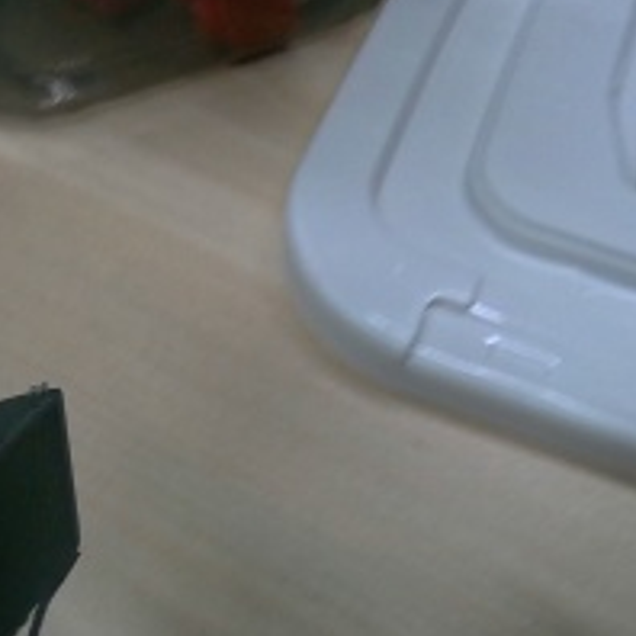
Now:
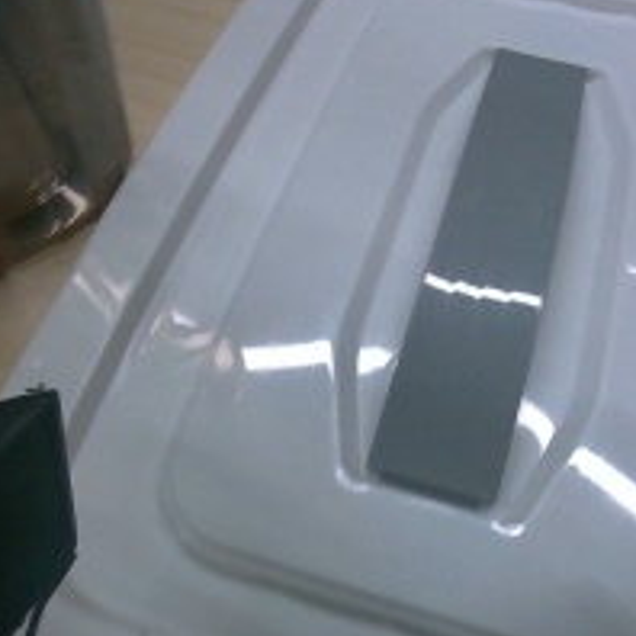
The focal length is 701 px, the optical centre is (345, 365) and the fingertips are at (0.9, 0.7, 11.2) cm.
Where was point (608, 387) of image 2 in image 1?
out of view
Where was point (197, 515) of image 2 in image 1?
[508, 195]
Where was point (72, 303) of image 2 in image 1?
[364, 69]
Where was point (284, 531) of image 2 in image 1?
[578, 216]
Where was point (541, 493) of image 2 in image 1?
out of view
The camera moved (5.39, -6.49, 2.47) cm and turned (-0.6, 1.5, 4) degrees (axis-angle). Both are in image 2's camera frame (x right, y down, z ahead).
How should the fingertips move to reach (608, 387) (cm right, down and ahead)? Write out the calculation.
In image 1: out of view, so can't triangulate
Depth by eye ~ 13.4 cm
Right of the camera = (x - centre x) * depth / focal length = (608 - 345) * 13.4 / 701 = 5.0 cm
Down from the camera = (y - centre y) * depth / focal length = (387 - 365) * 13.4 / 701 = 0.4 cm
Offset = (right, down, depth) - fingertips = (5.0, 0.4, 13.4) - (0.9, 0.7, 11.2) = (4.1, -0.3, 2.2) cm
Between the fingers? no
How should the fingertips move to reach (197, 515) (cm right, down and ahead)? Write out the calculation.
In image 1: (508, 195)
Lens distortion: small
Without the rotation = (508, 195) rotated by (0.6, -1.5, -4) degrees = (477, 178)
Parallax in y = 178 - 515 = -337 px
Pixels from centre = 178 - 365 = -187 px
Depth = (focal length * move down - pixels from centre * move ahead) / parallax = (701 * (-6.49) - (-187) * 2.47) / (-337) = (-4549.49 - (-461.89)) / (-337) = -4087.6 / (-337) = 12.1 cm
Right of the camera = (x - centre x) * depth / focal length = (197 - 345) * 12.1 / 701 = -2.6 cm
Down from the camera = (y - centre y) * depth / focal length = (515 - 365) * 12.1 / 701 = 2.6 cm
Offset = (right, down, depth) - fingertips = (-2.6, 2.6, 12.1) - (0.9, 0.7, 11.2) = (-3.5, 1.9, 0.9) cm
Between the fingers? no
